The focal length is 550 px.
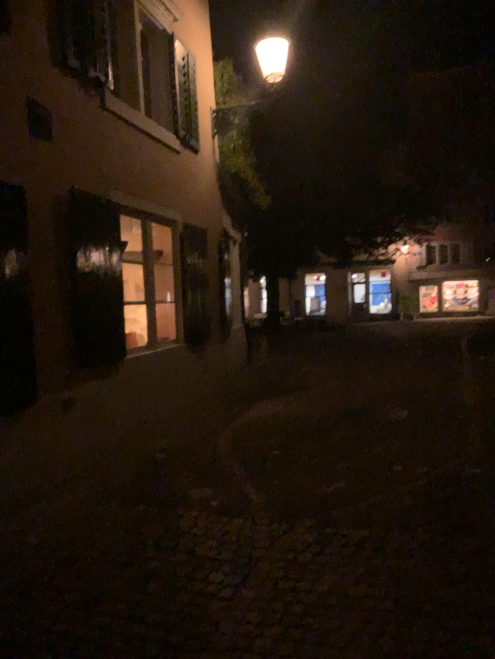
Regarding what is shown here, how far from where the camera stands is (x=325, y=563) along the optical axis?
2.89 m

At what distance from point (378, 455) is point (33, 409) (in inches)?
108

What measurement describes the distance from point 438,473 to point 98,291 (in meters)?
3.15

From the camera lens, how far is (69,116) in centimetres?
457

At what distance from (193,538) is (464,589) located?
1.48m

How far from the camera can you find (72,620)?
8.25 ft

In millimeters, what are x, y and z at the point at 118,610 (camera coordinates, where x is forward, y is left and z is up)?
(2582, 597, -1346)

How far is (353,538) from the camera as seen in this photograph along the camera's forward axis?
314 centimetres

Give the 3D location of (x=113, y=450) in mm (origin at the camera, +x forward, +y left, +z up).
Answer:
(4730, 1137, -1099)

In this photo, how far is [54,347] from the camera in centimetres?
420

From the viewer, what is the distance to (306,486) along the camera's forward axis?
3.98 metres

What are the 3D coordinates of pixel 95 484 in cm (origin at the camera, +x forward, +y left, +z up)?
(412, 112, -121)

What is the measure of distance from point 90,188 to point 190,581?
341 centimetres

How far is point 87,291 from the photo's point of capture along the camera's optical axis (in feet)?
15.4

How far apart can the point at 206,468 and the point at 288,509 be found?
1.04m

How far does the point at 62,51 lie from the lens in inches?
177

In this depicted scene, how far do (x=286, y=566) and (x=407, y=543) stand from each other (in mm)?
687

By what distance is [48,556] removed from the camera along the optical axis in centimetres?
309
